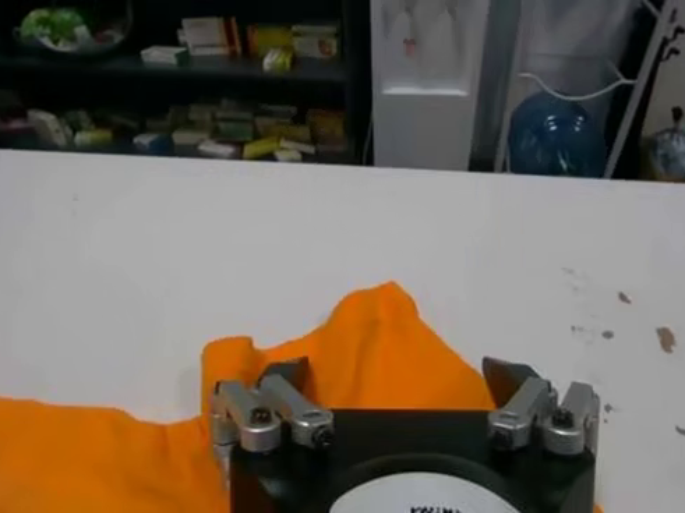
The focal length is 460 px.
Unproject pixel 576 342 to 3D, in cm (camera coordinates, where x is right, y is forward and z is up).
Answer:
(12.2, 23.2, -4.5)

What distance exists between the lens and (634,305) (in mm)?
246

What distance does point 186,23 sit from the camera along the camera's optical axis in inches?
59.98

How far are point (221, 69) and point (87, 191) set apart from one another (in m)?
1.23

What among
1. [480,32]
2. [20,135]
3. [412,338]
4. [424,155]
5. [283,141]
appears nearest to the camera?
[412,338]

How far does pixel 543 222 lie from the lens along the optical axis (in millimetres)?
305

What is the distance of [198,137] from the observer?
175.8 cm

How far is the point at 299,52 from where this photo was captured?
1484 mm

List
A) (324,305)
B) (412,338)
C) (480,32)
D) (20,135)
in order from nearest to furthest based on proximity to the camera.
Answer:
(412,338) < (324,305) < (480,32) < (20,135)

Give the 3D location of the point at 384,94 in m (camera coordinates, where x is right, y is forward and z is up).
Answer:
(0.119, 1.291, 0.454)

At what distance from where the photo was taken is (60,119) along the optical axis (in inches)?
71.64

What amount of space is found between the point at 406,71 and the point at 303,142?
0.54 m

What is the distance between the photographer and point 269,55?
1439mm

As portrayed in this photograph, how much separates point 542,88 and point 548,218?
1295mm

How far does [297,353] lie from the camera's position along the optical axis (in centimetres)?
24.3

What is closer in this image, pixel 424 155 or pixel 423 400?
pixel 423 400

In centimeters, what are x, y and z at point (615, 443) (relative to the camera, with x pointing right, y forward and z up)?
(11.9, 19.1, -8.2)

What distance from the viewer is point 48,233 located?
13.10 inches

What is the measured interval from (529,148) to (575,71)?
0.37 m

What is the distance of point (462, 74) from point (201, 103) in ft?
3.24

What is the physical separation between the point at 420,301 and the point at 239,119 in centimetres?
159.2

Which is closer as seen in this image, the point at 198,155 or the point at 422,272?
the point at 422,272

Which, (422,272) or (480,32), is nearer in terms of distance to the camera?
(422,272)
